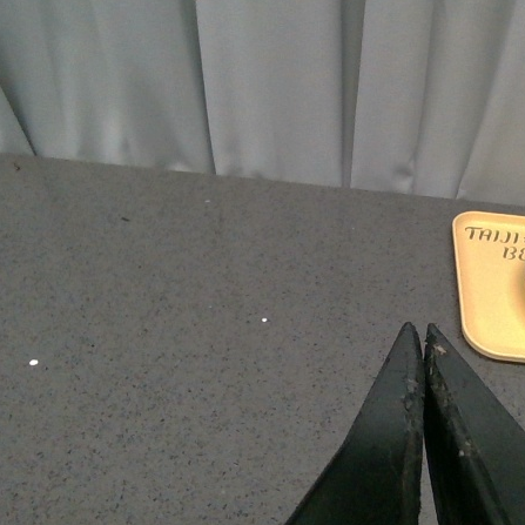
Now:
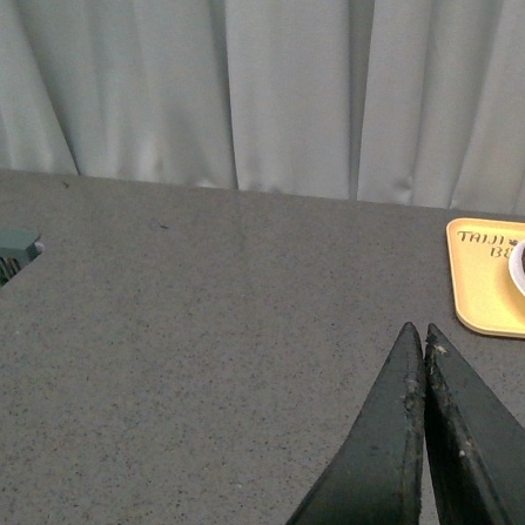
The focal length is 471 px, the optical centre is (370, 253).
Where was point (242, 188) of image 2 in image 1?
[220, 172]
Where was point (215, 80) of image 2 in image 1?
[184, 46]
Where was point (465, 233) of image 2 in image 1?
[474, 229]
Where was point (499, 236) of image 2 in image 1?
[513, 233]
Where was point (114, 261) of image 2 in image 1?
[62, 261]
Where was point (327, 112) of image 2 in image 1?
[315, 86]
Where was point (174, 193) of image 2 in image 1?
[142, 178]
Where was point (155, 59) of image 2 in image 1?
[111, 19]
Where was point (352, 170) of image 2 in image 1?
[346, 154]
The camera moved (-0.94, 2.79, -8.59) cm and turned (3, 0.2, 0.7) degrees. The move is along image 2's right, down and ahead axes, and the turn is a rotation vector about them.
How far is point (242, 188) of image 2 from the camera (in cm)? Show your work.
In image 1: (220, 172)
Lens distortion: small
Corrected for the turn = (220, 172) rotated by (-3, -0.2, -0.7) degrees = (218, 199)
Shift in x = 218 - 242 = -24 px
Pixels from centre = 218 - 370 = -152 px
Depth = (focal length * move right - pixels from centre * move ahead) / shift = (471 * (-0.94) - (-152) * (-8.59)) / (-24) = (-442.74 - 1305.68) / (-24) = -1748.42 / (-24) = 72.9 cm
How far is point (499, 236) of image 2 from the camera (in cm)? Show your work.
In image 1: (513, 233)
Lens distortion: small
Corrected for the turn = (513, 233) rotated by (-3, -0.2, -0.7) degrees = (511, 256)
Shift in y = 256 - 236 = 20 px
Pixels from centre = 256 - 253 = 3 px
Depth = (focal length * move down - pixels from centre * move ahead) / shift = (471 * 2.79 - 3 * (-8.59)) / 20 = (1314.09 - (-25.77)) / 20 = 1339.86 / 20 = 67.0 cm
